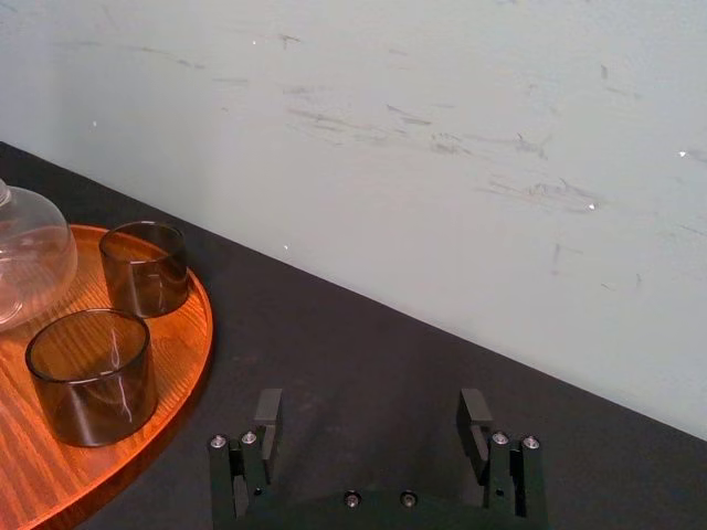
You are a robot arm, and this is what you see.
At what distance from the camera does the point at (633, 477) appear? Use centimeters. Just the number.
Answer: 31.3
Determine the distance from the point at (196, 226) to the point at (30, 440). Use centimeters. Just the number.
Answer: 30.0
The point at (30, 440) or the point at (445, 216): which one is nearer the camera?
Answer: point at (30, 440)
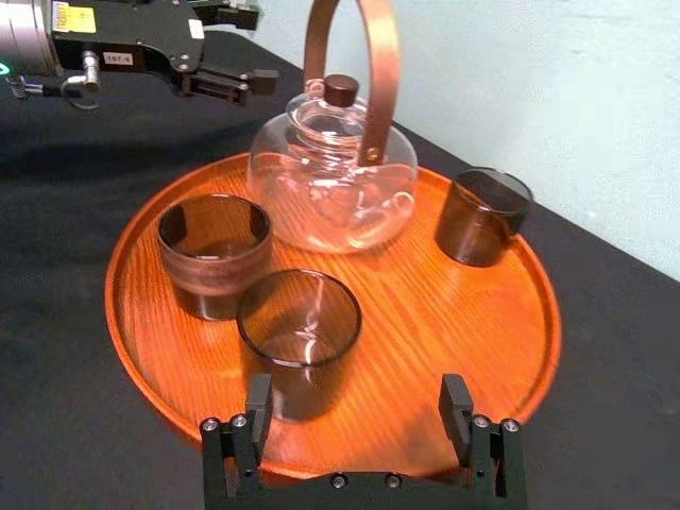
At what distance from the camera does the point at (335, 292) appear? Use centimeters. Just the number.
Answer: 24.2
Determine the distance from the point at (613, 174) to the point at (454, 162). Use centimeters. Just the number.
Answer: 16.6
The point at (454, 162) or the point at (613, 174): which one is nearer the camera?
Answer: point at (613, 174)
